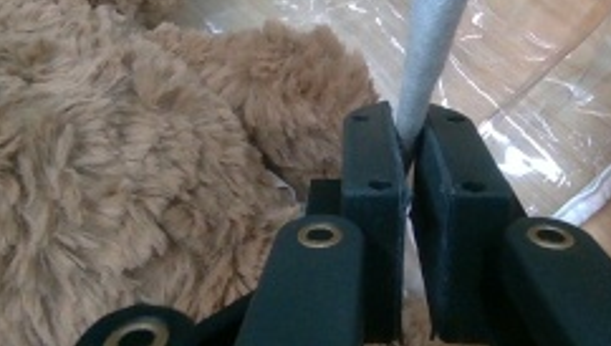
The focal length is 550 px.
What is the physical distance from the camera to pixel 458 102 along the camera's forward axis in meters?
0.250

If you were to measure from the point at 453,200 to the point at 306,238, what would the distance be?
0.84 inches

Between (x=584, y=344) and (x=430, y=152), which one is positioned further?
(x=430, y=152)

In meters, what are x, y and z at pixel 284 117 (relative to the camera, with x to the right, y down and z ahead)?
(-0.007, -0.019, 0.187)

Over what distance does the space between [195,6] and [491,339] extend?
259 millimetres

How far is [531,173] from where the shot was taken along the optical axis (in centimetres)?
22.9

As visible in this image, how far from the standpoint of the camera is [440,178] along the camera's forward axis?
8.3cm

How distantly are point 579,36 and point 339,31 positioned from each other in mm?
122

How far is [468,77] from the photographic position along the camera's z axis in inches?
10.12

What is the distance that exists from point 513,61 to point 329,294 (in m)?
0.230

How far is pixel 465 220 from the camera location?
0.077m

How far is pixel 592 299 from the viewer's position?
0.195 ft

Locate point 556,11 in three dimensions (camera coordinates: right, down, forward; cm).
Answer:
(13.2, -8.5, 27.2)

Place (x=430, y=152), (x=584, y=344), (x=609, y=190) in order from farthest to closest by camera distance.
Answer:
(x=609, y=190) → (x=430, y=152) → (x=584, y=344)

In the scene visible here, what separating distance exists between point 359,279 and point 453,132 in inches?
1.56

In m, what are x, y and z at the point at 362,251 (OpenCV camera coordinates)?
(0.007, 0.010, 0.070)

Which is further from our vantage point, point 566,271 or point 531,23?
point 531,23

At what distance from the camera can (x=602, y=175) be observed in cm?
22.4

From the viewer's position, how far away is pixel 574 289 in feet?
0.201

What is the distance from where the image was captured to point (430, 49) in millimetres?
84

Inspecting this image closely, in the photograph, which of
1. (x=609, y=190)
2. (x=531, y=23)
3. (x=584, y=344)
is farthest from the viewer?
(x=531, y=23)

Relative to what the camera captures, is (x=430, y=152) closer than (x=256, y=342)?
No
